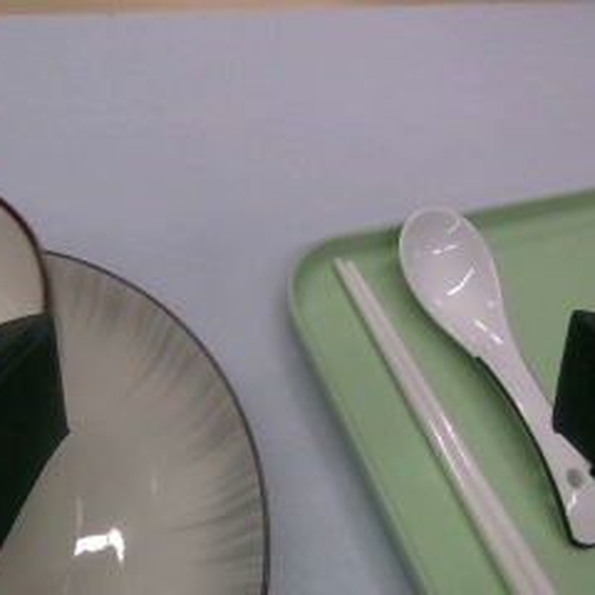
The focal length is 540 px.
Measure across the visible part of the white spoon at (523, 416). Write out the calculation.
Physical size ≈ 13.4 cm
Edge pixels: (421, 211), (587, 544)
Size in pixels = sqrt((587 - 421)^2 + (544 - 211)^2) = 372 px
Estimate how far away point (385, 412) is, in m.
0.192
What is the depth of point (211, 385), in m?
0.160
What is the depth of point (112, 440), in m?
0.168
